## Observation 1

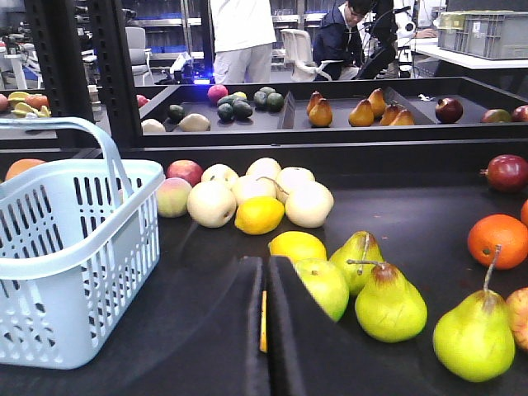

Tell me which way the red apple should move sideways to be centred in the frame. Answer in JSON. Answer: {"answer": "left"}
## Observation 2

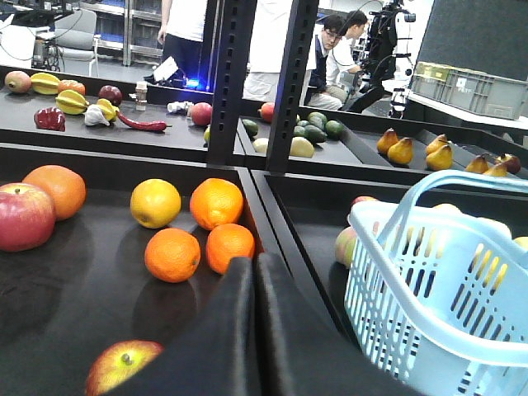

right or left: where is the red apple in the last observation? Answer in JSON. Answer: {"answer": "left"}
